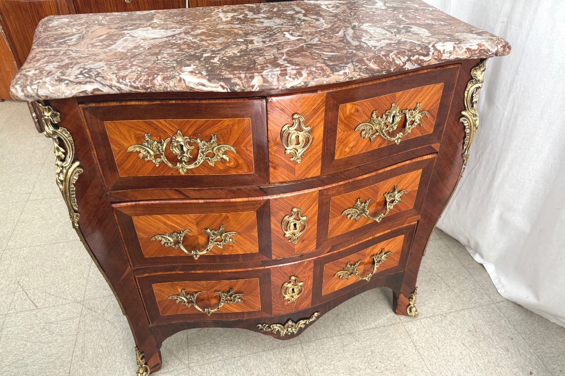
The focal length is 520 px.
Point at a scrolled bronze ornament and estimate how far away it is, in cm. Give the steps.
Location: (62, 159)
Edge pixels: (49, 106), (77, 228)
Size in pixels = sqrt((77 - 49)^2 + (228 - 106)^2) = 125 px
Physical size: about 25.9 cm
Depth = focal length * physical size / size in pixels = 520 * 25.9 / 125 = 107.7 cm
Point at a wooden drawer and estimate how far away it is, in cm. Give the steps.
Location: (343, 116)
Edge pixels: (269, 149), (452, 95)
Size in pixels = sqrt((452 - 269)^2 + (149 - 95)^2) = 191 px
Physical size: about 42.3 cm
Depth = focal length * physical size / size in pixels = 520 * 42.3 / 191 = 115.2 cm
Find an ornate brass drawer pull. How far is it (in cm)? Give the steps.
Location: (181, 150)
Edge pixels: (127, 149), (235, 152)
Size in pixels = sqrt((235 - 127)^2 + (152 - 149)^2) = 108 px
Physical size: about 22.6 cm
Depth = focal length * physical size / size in pixels = 520 * 22.6 / 108 = 108.8 cm
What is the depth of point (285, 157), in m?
1.139
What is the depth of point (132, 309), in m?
1.376
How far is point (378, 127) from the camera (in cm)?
118.7
